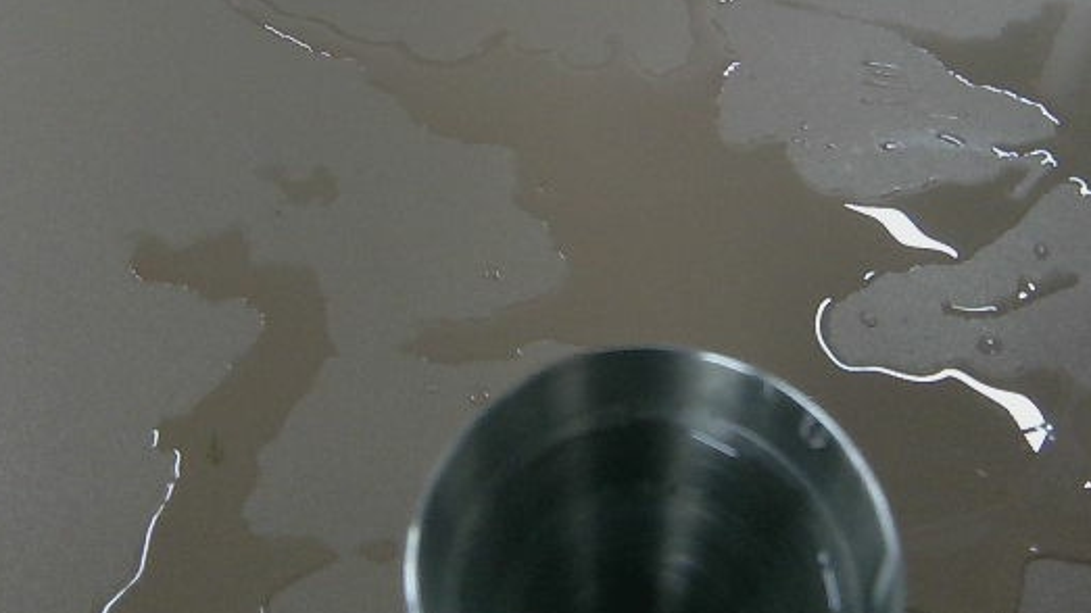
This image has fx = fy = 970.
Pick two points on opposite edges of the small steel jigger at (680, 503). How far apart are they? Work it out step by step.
Physical span ≈ 4.6 cm
Edges: (422, 503), (887, 503)
Span in the image = 887 - 422 = 465 px
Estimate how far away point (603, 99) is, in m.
0.323
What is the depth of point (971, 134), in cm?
30.6
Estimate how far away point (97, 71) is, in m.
0.340
